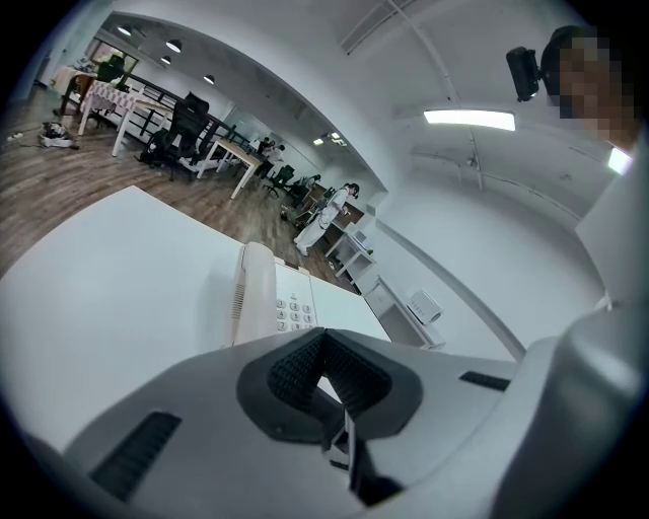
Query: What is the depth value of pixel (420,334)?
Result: 118 cm.
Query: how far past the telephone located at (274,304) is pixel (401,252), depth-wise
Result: 243 cm.
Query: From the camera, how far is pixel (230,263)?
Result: 29 cm.
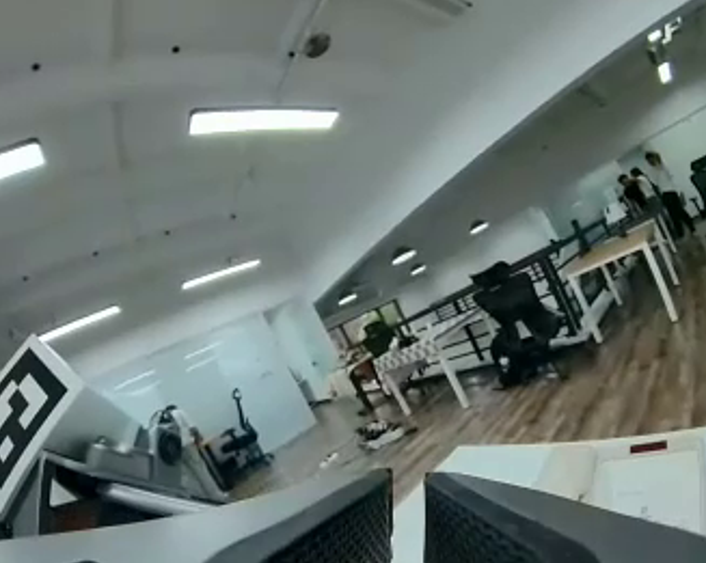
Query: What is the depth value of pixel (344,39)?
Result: 266 cm.
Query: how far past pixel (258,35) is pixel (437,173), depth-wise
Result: 101 cm.
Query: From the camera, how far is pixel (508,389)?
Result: 256 cm.
